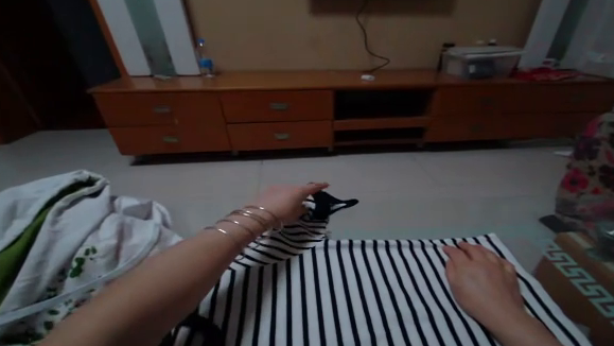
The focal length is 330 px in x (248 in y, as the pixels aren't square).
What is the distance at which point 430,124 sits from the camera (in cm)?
170.1

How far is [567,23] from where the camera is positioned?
1.725m

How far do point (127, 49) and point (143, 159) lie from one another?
2.362 feet

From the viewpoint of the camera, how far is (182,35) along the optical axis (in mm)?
1687

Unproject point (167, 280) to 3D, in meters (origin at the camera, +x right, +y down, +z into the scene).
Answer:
(-0.111, 0.117, 0.273)

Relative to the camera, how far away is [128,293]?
248mm

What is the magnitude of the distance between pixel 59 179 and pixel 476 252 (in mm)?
596

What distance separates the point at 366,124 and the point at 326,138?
8.73 inches

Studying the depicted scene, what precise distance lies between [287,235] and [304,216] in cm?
5.8

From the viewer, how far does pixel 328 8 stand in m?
1.739

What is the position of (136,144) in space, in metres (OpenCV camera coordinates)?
(-0.845, -0.185, 1.766)

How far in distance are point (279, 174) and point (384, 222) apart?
26.75 inches

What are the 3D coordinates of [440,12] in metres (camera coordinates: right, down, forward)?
(0.719, -1.129, 1.775)

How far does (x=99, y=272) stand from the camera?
394 millimetres

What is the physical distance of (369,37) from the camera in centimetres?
182.9

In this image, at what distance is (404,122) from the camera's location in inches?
64.99

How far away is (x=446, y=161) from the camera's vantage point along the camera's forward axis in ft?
6.089
